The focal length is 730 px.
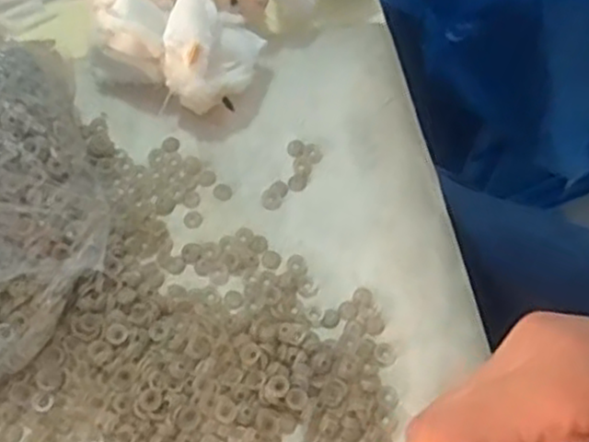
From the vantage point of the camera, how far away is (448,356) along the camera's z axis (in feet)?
1.043

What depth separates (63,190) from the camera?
0.331 metres

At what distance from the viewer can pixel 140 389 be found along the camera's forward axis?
0.996ft

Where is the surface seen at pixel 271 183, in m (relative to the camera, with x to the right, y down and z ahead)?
(-0.011, -0.018, 0.360)

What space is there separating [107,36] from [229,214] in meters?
0.107

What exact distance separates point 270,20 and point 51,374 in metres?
0.224

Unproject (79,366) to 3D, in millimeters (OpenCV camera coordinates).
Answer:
(-92, 63, 309)

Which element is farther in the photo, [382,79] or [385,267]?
[382,79]

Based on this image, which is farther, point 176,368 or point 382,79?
point 382,79

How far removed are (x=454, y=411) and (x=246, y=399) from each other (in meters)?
0.110

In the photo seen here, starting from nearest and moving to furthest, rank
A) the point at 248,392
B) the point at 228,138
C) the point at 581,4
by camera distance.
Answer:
the point at 248,392 → the point at 228,138 → the point at 581,4

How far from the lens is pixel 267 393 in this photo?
0.994ft

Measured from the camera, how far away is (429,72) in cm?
80.4

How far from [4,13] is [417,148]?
23.9 centimetres

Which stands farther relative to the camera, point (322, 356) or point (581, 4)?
point (581, 4)

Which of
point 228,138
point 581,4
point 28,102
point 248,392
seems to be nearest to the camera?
point 248,392

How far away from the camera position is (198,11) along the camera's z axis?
0.354m

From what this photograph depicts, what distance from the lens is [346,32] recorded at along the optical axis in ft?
1.340

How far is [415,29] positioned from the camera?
2.714ft

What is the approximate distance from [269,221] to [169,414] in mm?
103

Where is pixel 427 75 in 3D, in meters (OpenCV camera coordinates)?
(0.143, -0.157, 0.807)

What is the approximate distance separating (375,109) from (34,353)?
0.204m

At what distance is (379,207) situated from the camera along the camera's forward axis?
1.147 ft
